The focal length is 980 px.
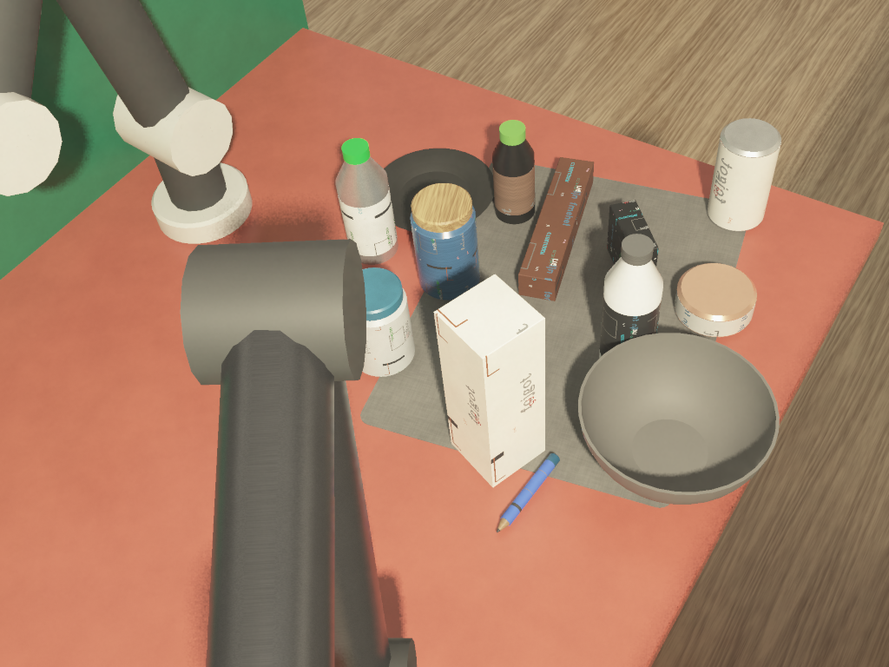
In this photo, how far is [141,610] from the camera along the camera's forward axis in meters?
0.92

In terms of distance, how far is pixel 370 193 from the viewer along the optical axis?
1.10 meters

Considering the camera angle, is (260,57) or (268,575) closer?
(268,575)

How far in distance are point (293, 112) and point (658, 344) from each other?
26.17 inches

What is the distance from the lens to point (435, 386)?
3.480 ft

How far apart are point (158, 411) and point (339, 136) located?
0.48 metres

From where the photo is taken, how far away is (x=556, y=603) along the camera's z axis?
0.90m

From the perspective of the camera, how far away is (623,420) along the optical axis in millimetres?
1002

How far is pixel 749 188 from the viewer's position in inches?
43.79

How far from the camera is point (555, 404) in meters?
1.03

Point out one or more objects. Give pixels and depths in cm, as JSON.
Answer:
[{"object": "can", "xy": [743, 174], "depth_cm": 109.8}]

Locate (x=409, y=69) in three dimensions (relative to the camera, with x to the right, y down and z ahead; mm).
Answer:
(-51, -384, 1429)

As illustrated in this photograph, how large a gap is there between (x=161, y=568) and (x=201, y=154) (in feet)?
1.57

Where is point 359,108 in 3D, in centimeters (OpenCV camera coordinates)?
(-11.9, -31.5, 137.9)

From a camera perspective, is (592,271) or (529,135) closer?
(592,271)

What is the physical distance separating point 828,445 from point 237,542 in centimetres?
151.5

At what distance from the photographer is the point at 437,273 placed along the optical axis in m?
1.10

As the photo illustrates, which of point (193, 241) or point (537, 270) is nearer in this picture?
point (537, 270)
